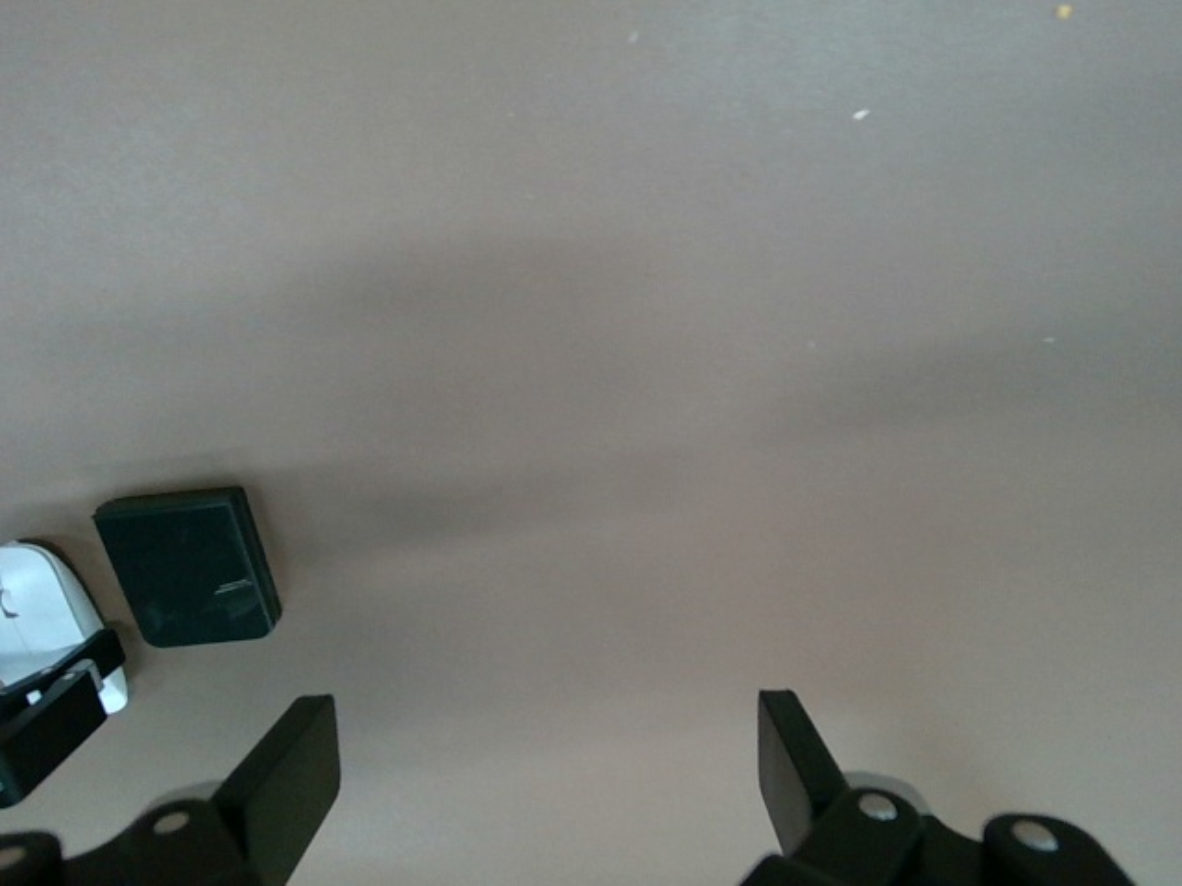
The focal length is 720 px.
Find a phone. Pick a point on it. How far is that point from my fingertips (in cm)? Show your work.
Where the fingertips would meet: at (548, 706), depth ~ 16.4 cm
Phone: at (185, 565), depth ~ 36.0 cm
Forward = object depth - fingertip depth = 36.0 - 16.4 = 19.6 cm
Right of the fingertips ~ -19.7 cm
Down from the fingertips ~ 0.1 cm
Straight-line distance = sqrt(forward**2 + right**2 + down**2) = sqrt(19.6**2 + (-19.7)**2 + 0.1**2) = 27.8 cm
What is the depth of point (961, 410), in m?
0.342
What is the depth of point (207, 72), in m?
0.291
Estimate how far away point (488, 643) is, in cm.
39.6
